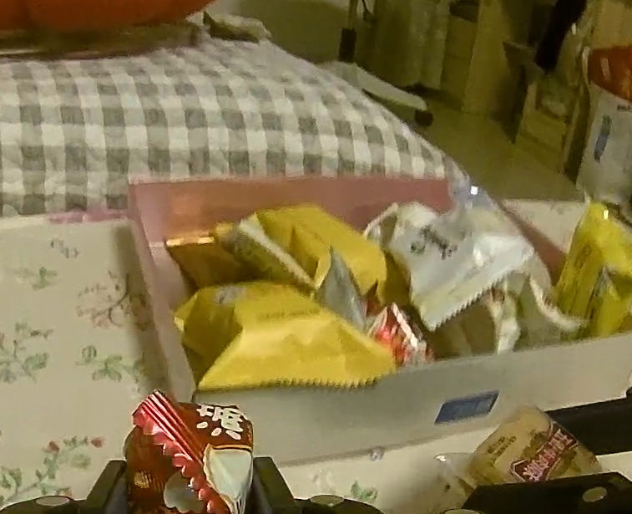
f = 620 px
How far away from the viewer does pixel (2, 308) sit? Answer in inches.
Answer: approximately 11.7 inches
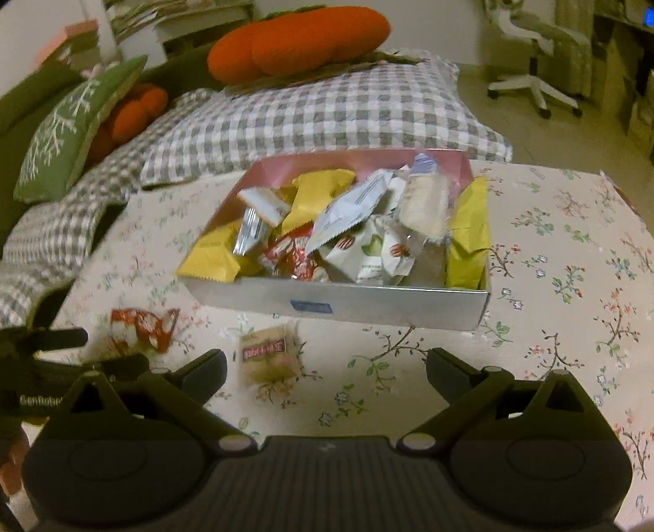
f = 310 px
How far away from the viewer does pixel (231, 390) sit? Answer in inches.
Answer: approximately 8.6 inches
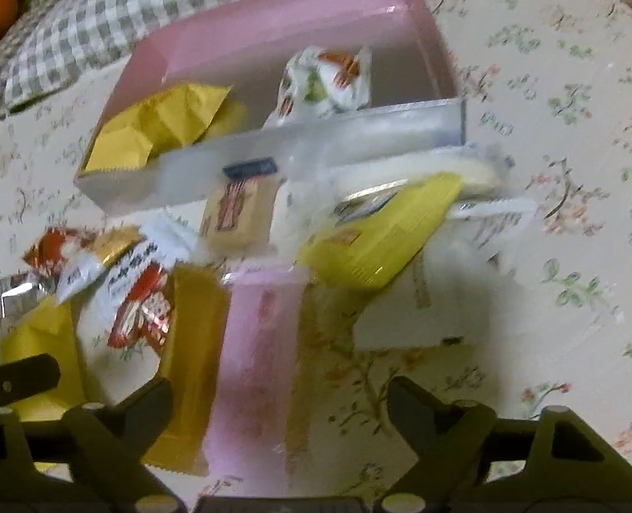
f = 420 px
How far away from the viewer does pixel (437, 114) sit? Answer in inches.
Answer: approximately 7.9 inches
